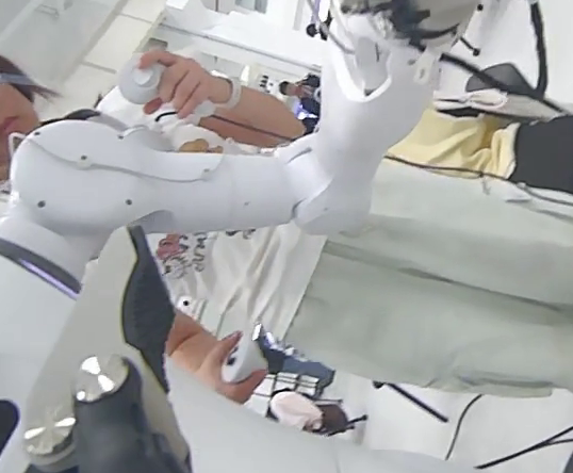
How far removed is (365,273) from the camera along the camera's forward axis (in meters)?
0.798

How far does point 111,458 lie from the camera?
7.5 centimetres

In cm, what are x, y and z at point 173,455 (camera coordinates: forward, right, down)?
(7.7, -1.6, 3.1)

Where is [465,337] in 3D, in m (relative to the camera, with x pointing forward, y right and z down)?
(0.785, 0.277, 0.165)

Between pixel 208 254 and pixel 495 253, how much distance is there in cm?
44.0

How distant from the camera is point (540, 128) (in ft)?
3.439

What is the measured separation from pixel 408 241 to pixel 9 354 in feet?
1.803

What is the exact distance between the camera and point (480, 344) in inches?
30.90

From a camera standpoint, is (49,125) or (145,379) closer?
(145,379)

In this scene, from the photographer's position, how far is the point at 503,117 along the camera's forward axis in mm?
1216

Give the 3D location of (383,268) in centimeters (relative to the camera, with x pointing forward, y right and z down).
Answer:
(80.5, 14.8, 5.5)

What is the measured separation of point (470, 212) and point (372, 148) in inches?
14.21

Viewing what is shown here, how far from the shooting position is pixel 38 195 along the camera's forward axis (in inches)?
19.48

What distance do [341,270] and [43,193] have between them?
16.77 inches

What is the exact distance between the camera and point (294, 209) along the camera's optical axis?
59.1 centimetres

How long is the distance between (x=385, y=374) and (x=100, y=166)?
53.7 centimetres

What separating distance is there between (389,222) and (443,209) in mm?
90

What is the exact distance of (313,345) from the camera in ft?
2.665

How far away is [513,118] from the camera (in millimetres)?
1180
